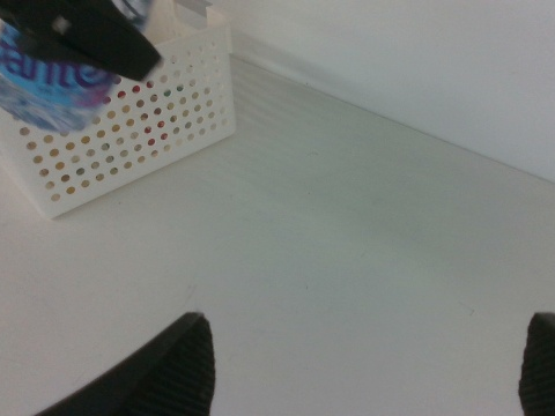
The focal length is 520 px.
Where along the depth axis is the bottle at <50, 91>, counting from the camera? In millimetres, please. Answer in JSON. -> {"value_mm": 269}
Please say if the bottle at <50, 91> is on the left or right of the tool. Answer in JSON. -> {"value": "left"}
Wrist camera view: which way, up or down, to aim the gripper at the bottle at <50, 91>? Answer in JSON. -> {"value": "up"}
